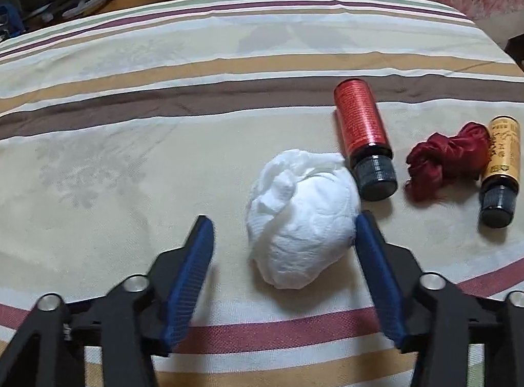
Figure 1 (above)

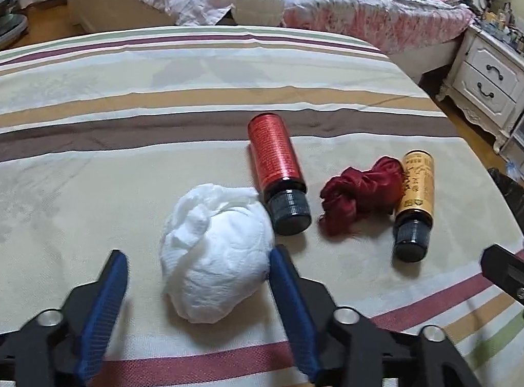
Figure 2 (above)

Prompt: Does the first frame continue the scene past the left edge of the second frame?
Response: yes

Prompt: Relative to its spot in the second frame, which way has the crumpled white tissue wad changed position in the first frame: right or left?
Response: right

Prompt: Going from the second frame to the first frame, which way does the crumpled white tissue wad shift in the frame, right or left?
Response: right

